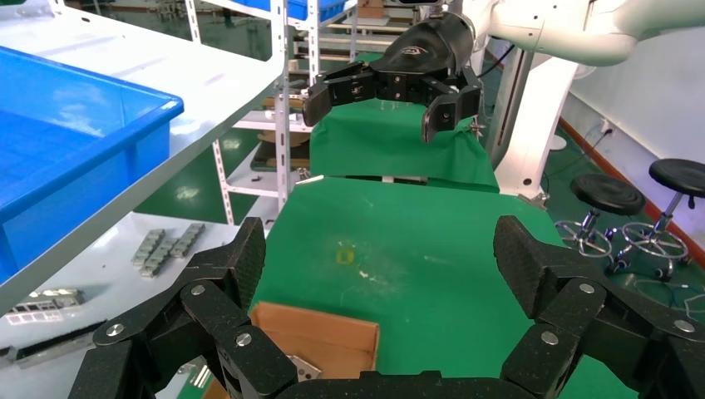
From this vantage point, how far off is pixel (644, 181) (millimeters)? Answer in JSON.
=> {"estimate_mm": 2333}
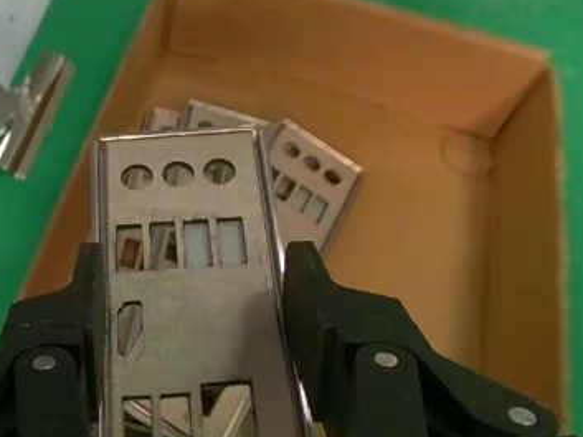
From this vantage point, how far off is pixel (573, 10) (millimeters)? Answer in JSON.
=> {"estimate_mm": 488}
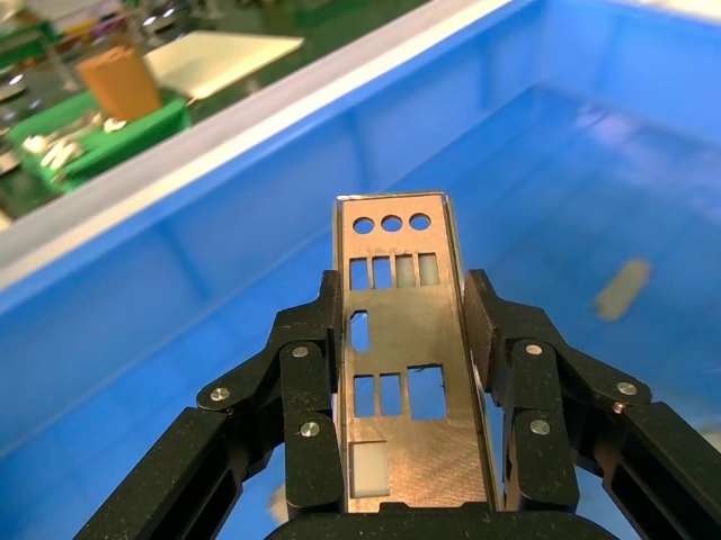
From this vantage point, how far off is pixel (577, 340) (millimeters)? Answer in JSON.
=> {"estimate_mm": 253}
